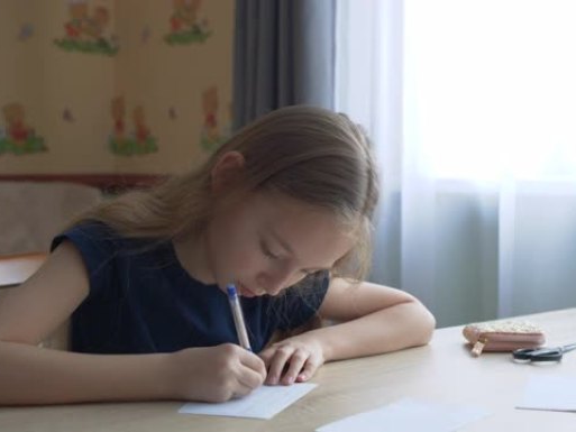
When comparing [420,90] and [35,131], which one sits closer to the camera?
[420,90]

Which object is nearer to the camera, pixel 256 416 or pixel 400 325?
pixel 256 416

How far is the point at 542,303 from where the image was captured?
2078 millimetres

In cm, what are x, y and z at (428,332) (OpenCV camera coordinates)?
(21, 17, 137)

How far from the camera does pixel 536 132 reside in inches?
80.0

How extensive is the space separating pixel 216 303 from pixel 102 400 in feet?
1.24

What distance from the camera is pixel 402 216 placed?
233 cm

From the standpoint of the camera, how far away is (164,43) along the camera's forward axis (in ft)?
11.4

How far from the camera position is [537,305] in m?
2.09

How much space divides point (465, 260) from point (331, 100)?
60cm

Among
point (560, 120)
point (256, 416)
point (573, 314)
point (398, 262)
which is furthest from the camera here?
point (398, 262)

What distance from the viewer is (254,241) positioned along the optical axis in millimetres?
1205

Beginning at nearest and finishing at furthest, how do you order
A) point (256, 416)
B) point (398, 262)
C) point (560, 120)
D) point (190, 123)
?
point (256, 416)
point (560, 120)
point (398, 262)
point (190, 123)

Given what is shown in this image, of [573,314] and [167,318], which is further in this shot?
[573,314]

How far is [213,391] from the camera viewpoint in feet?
3.32

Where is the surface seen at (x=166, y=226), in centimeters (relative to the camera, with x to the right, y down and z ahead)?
(-17, 1, 134)

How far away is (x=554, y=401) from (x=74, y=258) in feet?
2.02

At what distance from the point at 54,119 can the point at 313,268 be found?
8.32 ft

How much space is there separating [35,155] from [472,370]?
2642 mm

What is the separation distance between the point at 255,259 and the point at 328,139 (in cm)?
18

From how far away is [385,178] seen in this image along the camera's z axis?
2.41 m

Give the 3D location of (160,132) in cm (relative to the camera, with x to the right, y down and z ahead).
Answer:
(-48, -31, 354)

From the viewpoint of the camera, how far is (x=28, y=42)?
348 cm
